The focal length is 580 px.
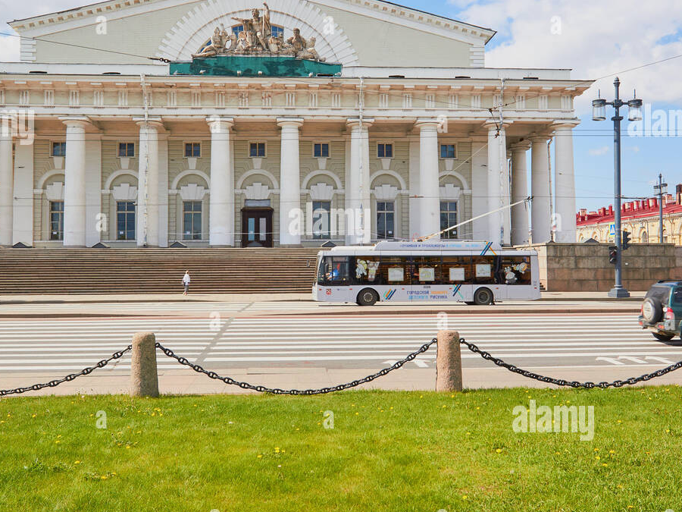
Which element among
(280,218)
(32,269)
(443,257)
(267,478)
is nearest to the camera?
(267,478)

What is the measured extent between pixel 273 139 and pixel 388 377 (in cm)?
3912

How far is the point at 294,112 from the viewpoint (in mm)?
42206

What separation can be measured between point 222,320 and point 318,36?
3407 cm

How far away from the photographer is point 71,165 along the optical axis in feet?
134

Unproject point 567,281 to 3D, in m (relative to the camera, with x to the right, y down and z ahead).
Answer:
(13.51, 1.54, 34.99)

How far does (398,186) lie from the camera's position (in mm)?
48068

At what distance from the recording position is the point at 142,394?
26.7ft

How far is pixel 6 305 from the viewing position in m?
26.1

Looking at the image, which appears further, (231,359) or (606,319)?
(606,319)

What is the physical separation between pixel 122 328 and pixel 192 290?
15.4 metres

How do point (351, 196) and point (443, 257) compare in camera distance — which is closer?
point (443, 257)

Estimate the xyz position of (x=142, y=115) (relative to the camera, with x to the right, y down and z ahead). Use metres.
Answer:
(-14.32, -10.08, 41.49)

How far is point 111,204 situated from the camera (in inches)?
1814

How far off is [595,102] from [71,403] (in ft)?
94.9

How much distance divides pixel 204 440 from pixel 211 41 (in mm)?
42935

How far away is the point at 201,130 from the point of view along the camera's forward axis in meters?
45.6

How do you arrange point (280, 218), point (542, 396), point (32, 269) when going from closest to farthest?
1. point (542, 396)
2. point (32, 269)
3. point (280, 218)

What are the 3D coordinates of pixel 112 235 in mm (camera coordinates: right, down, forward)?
(-18188, -1631, 45809)

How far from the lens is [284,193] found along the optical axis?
4201cm

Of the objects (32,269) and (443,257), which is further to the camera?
(32,269)

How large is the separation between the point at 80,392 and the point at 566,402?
22.7ft

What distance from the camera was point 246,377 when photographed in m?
10.0
